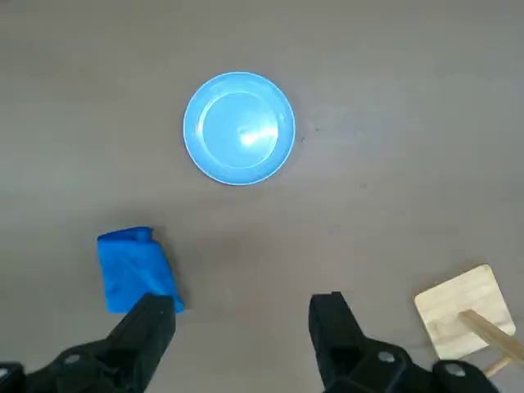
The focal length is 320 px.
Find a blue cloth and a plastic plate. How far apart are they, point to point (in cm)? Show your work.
Blue cloth: pixel (133, 269), depth ≈ 57.8 cm
Plastic plate: pixel (239, 128), depth ≈ 57.7 cm
Offset across the image ≈ 32.3 cm
Depth offset = 57.8 - 57.7 = 0.1 cm
Total distance = √(offset across the image² + depth offset²) = √(32.3² + 0.1²) = 32.3 cm
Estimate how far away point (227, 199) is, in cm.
59.9
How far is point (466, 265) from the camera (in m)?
0.619
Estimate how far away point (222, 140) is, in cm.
57.9
